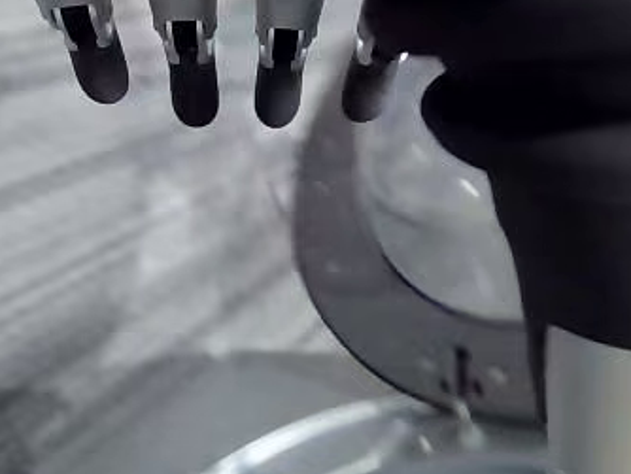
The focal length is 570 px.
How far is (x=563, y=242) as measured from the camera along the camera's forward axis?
0.273ft

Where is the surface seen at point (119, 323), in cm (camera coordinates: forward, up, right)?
(64.0, -9.6, -22.0)

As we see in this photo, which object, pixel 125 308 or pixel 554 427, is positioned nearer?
pixel 554 427

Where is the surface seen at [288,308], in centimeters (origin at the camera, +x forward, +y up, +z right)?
(84.9, -10.4, -4.4)

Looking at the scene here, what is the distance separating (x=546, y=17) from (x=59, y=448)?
62.4 centimetres

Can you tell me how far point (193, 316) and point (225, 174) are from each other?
205mm

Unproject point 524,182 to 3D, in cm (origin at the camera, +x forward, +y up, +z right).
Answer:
(7.9, 0.8, 2.8)

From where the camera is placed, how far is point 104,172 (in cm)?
65.1

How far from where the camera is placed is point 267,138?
87.6 centimetres

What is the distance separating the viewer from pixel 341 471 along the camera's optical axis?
1.493 feet

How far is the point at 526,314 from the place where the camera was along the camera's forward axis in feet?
0.364

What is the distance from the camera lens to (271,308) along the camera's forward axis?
2.705 feet

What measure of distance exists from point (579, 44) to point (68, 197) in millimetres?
628

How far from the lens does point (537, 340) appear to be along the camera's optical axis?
11.1 centimetres

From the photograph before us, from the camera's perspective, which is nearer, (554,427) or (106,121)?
(554,427)

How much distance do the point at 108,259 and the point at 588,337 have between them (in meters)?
0.612

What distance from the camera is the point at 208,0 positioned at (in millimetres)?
153

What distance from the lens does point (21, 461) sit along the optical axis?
54.6 cm

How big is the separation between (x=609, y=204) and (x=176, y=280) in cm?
67.1

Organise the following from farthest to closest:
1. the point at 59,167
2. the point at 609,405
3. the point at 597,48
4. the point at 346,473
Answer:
the point at 59,167 → the point at 346,473 → the point at 609,405 → the point at 597,48

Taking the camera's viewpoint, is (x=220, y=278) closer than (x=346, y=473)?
No

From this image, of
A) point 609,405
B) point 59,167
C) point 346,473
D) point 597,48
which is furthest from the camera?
point 59,167

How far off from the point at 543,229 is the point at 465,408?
0.409m
